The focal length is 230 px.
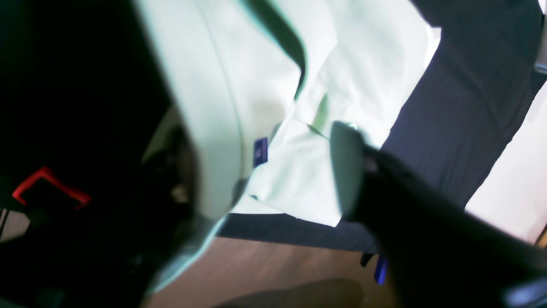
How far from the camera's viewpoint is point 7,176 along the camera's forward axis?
137 millimetres

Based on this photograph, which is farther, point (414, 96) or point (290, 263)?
point (290, 263)

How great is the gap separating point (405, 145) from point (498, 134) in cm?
26.2

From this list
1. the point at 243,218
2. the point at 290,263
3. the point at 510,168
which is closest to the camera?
the point at 243,218

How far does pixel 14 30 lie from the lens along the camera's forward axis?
0.380 ft

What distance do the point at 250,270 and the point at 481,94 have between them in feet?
4.239

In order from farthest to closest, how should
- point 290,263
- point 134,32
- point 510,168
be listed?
point 290,263
point 510,168
point 134,32

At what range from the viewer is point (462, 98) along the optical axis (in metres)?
0.322

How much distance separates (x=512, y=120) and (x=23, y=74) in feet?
2.115

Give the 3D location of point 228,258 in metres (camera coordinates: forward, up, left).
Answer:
(1.205, -0.536, 0.237)

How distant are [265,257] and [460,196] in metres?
1.083

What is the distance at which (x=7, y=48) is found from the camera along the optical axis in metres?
0.117

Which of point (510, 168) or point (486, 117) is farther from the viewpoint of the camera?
point (510, 168)

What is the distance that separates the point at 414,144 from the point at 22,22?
37.5cm

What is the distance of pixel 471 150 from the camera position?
0.393 metres

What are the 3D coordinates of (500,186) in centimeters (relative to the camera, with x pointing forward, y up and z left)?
(52.7, -7.4, -51.5)

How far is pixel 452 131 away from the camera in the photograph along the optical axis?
0.343 m

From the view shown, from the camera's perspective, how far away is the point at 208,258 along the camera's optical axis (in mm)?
1151

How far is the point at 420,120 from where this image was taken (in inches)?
11.68

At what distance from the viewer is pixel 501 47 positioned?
31.6 centimetres

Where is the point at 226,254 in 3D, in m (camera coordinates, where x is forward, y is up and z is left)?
(1.192, -0.509, 0.243)

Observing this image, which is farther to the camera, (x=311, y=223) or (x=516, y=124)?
(x=516, y=124)

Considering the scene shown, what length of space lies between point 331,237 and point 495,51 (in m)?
0.337
